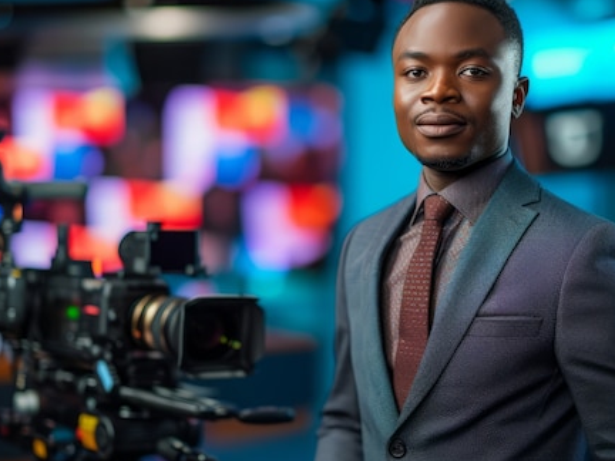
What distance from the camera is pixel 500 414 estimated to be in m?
1.23

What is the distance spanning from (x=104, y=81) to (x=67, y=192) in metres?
6.17

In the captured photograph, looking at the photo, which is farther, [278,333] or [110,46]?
[110,46]

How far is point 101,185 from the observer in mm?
8193

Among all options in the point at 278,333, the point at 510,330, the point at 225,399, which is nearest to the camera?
the point at 510,330

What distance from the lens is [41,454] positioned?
2258 mm

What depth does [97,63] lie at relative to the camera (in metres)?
8.31

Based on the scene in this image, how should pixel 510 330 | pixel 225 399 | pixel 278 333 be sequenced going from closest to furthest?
1. pixel 510 330
2. pixel 225 399
3. pixel 278 333

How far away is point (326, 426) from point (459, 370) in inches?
12.6

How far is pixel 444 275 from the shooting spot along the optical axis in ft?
4.32

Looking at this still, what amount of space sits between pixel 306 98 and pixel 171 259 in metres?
6.48

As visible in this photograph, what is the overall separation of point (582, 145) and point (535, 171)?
0.38 m

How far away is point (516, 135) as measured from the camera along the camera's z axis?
5.45m

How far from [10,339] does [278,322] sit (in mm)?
6078

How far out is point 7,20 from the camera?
7640 millimetres

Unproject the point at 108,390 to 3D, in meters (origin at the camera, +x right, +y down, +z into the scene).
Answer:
(-0.39, 0.31, 1.93)

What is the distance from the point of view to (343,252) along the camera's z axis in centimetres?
152

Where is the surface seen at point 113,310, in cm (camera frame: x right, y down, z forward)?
(-39, 16, 195)

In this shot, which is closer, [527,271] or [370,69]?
[527,271]

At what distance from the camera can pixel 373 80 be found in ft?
20.0

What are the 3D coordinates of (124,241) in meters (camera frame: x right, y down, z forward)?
(-0.38, 0.02, 2.02)

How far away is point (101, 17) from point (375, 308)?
6.82 meters

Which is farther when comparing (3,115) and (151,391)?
(3,115)
